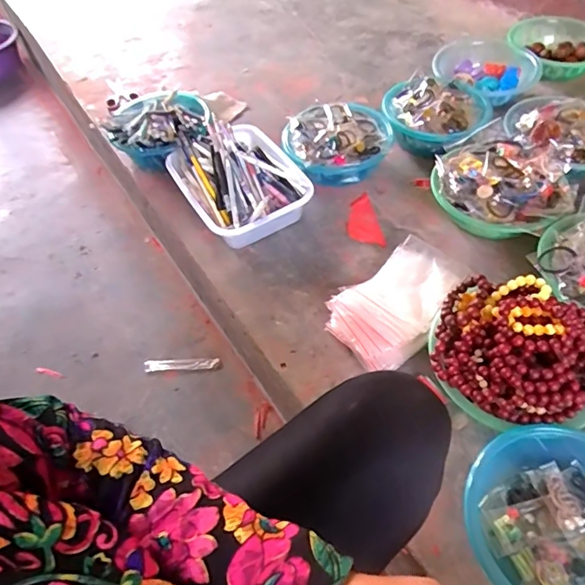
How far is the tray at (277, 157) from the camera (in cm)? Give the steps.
Opposite edges: (176, 150), (246, 246)
True size ≈ 23.5 cm
Size in pixels = sqrt((246 - 176)^2 + (246 - 150)^2) = 119 px
Focal length ≈ 500 px
Distance = focal length * true size / size in pixels = 500 * 23.5 / 119 = 98.7 cm
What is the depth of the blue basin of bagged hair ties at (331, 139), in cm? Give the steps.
Opposite edges: (281, 141), (394, 141)
True size ≈ 23.6 cm
Size in pixels = 394 - 281 = 113 px
Distance = focal length * true size / size in pixels = 500 * 23.6 / 113 = 104.4 cm
